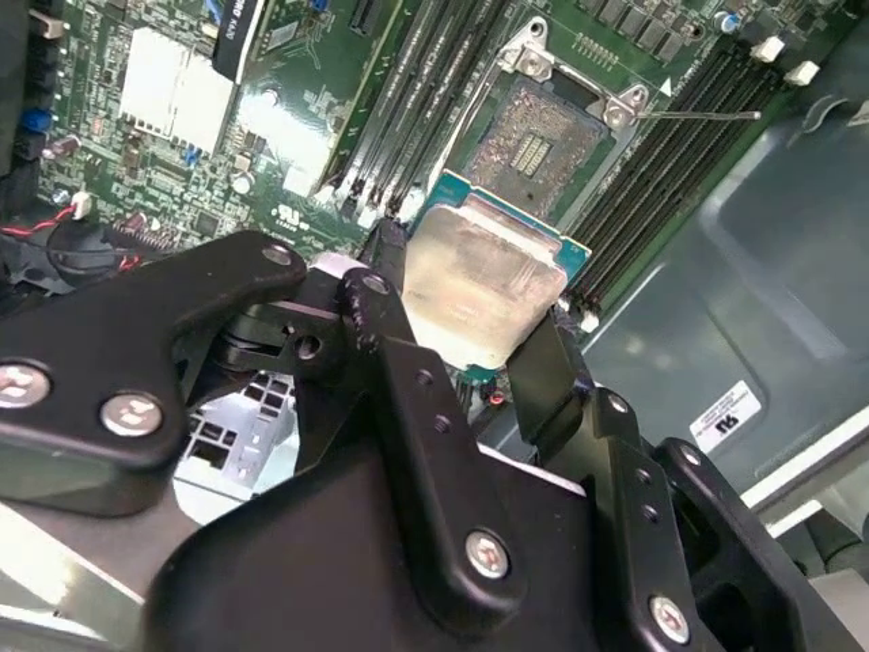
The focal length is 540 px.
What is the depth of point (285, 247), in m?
0.107
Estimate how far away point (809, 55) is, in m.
0.233
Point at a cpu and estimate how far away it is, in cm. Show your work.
Pixel: (482, 279)
Edges: (408, 241), (540, 318)
Size in the image = √((540 − 408)² + (318 − 241)²) = 153 px
Actual size ≈ 4.2 cm
Distance = focal length × actual size ÷ size in the image = 540 × 4.2 ÷ 153 = 14.8 cm
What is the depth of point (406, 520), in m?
0.067
